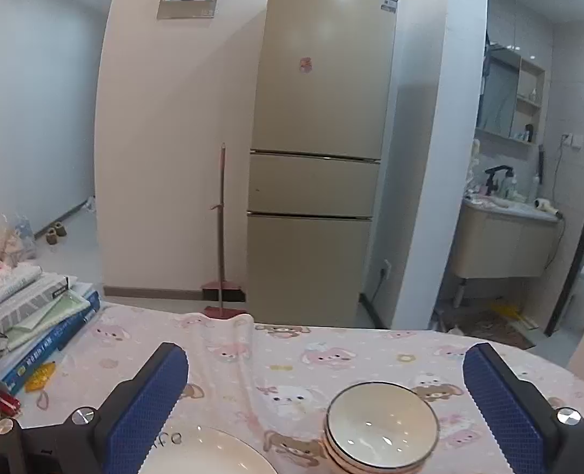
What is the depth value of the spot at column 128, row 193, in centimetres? 169.1 centimetres
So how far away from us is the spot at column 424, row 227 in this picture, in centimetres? 148.4 centimetres
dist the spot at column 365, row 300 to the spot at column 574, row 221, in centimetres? 151.2 centimetres
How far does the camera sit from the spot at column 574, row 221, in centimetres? 155.2 centimetres
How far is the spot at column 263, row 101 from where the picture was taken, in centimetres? 116.8 centimetres
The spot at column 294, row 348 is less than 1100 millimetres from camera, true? yes
